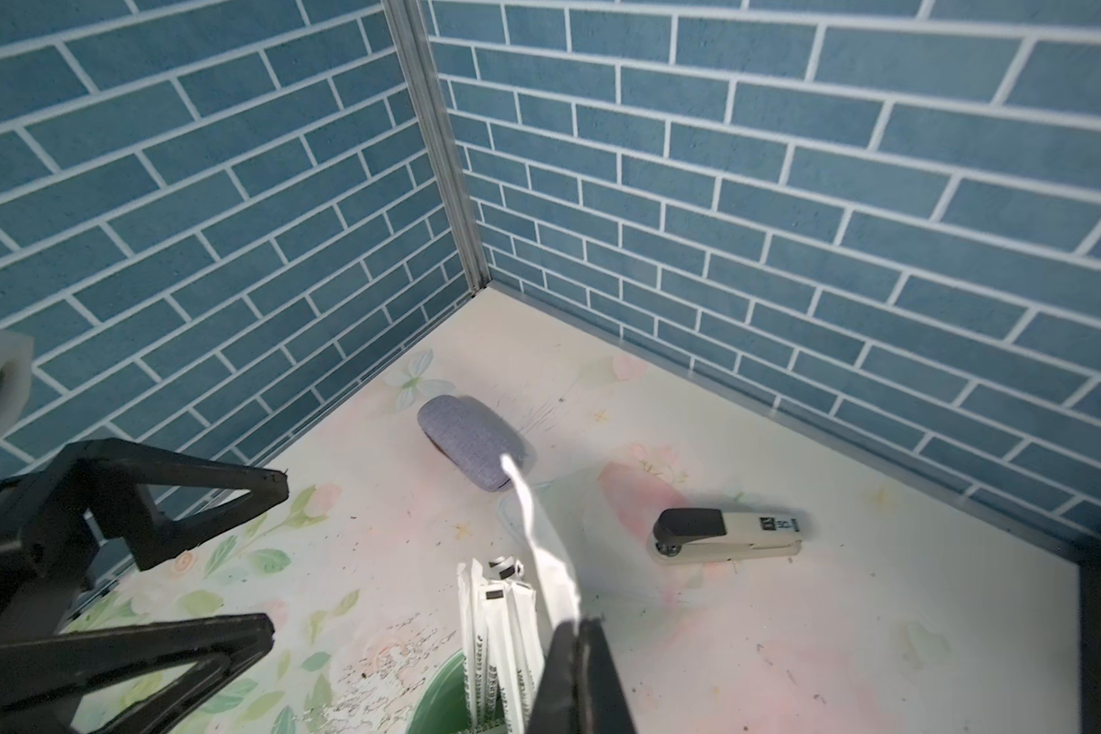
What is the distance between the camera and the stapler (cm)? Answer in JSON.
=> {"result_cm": 43.1}
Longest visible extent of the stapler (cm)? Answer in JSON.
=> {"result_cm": 15.1}
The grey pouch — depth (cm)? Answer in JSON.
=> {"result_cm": 55.8}
